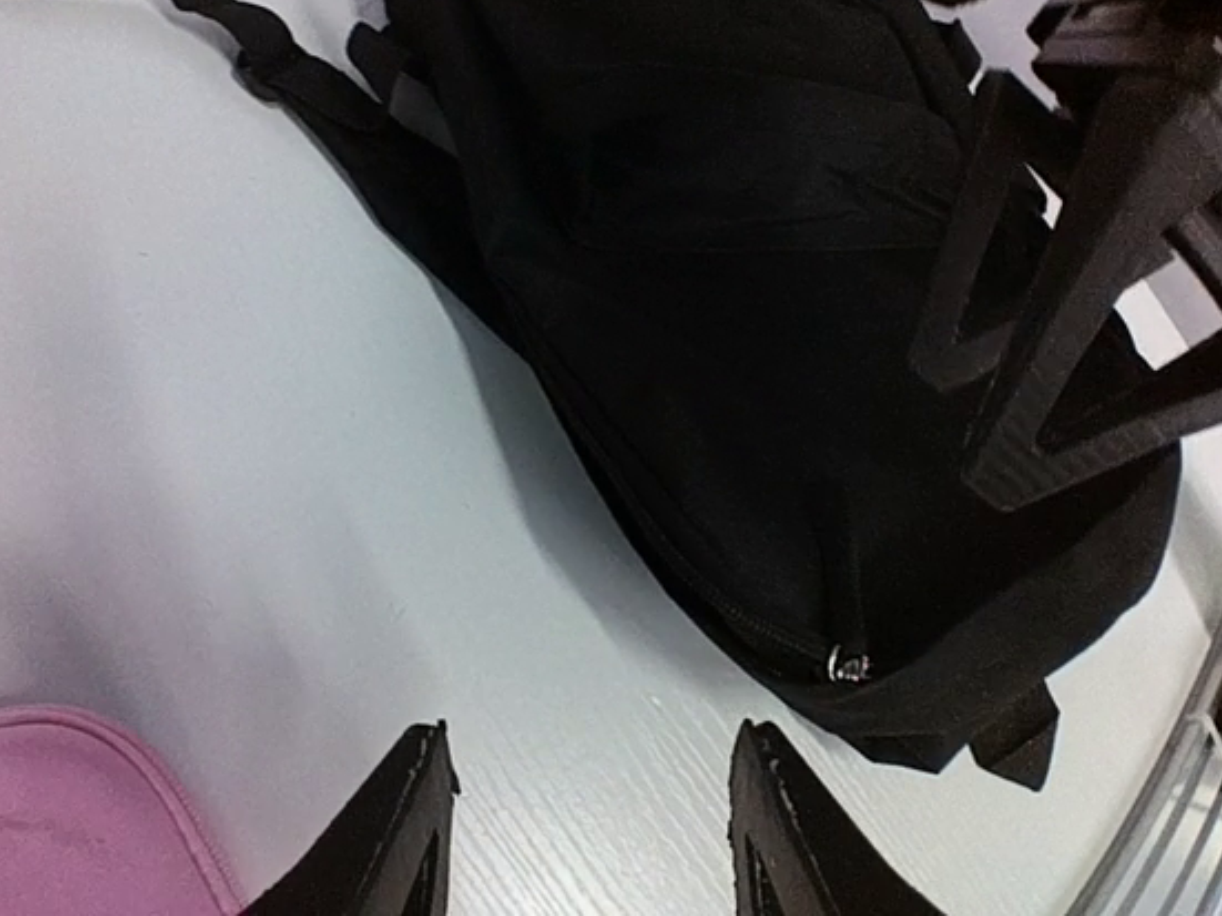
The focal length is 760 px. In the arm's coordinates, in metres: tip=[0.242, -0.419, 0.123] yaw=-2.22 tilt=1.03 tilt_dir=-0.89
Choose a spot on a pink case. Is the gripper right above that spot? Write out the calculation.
Pink case: pixel (47, 815)
Spot straight below the gripper: (444, 757)
Gap right in the picture ≈ -0.107 m
Gap up in the picture ≈ -0.034 m
Picture right, in the arm's axes = (cos(yaw), sin(yaw)) = (cos(-2.22), sin(-2.22)) = (-0.605, -0.797)
Picture up, in the arm's axes = (-sin(yaw), cos(yaw)) = (0.797, -0.605)
Move = gap right × picture right + gap up × picture up = -0.107 × (-0.605, -0.797) + (-0.034) × (0.797, -0.605) = (0.038, 0.106) m
Target = tip + move = (0.242, -0.419) + (0.038, 0.106) = (0.280, -0.313) m
Length of the move = √(0.038² + 0.106²) = 0.113 m
Lined up (within 0.02 m)? 0.113 ≥ 0.02, so no
